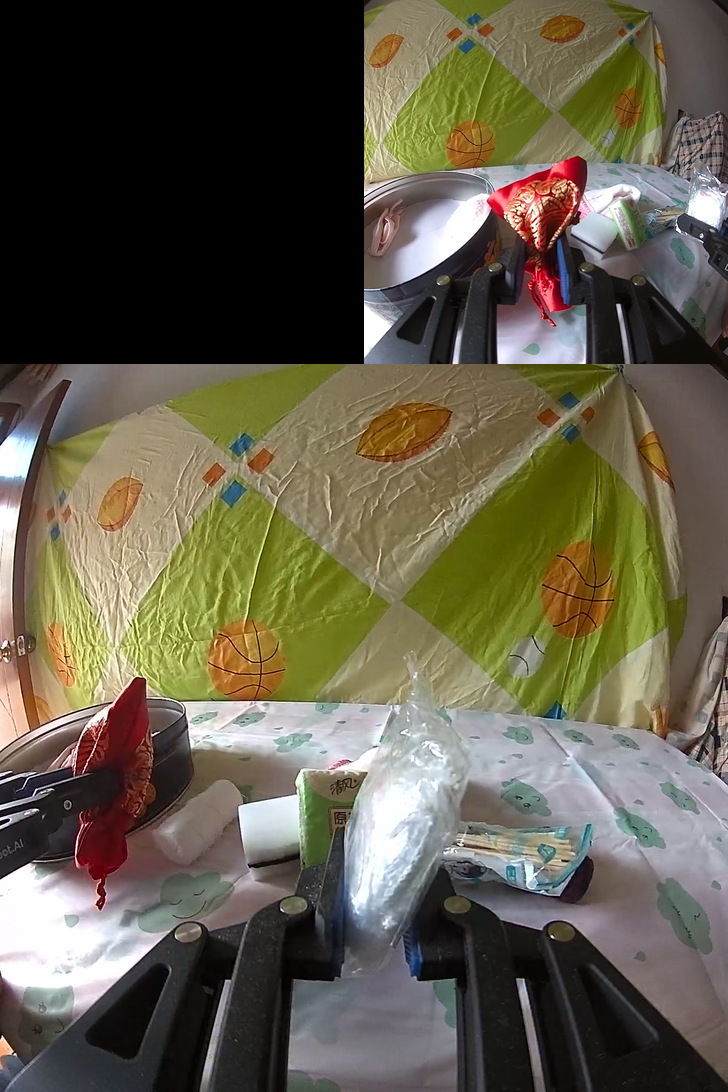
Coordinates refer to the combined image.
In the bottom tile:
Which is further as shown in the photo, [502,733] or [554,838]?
[502,733]

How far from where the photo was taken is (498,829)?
0.172 meters

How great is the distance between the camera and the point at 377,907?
7.1 centimetres

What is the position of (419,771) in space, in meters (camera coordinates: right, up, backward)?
(0.014, -0.011, -0.085)

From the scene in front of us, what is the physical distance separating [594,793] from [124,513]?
0.886m

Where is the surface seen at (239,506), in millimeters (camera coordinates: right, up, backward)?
(-200, 360, -446)

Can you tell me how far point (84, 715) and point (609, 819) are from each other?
0.628 m

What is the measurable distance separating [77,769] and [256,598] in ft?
1.382

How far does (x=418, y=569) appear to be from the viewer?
1.502 ft

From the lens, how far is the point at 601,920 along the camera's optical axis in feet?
0.469

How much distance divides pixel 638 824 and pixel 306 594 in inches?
20.12

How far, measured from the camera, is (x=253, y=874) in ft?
0.640

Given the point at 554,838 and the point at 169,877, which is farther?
the point at 169,877

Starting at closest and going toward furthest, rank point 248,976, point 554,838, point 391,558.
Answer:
point 248,976, point 554,838, point 391,558

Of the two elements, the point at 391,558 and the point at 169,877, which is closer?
the point at 169,877

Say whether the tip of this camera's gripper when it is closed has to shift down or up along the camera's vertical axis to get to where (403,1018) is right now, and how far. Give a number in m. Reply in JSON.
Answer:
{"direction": "down", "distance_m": 0.080}

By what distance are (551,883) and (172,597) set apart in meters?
0.650

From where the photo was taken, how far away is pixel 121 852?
0.503ft

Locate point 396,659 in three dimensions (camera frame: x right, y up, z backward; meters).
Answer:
(0.051, 0.107, -0.530)

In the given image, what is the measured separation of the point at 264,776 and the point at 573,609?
496 millimetres

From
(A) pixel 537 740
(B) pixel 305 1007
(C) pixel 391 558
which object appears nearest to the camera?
(B) pixel 305 1007

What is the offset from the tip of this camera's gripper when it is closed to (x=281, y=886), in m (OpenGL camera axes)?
(-0.054, -0.051, -0.063)

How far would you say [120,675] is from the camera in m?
0.591

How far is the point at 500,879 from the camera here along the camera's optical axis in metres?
0.162

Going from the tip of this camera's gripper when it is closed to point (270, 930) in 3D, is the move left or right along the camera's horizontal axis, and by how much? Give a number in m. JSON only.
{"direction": "left", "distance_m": 0.024}

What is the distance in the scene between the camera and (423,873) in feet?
0.230

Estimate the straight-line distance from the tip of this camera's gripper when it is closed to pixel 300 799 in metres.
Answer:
0.076
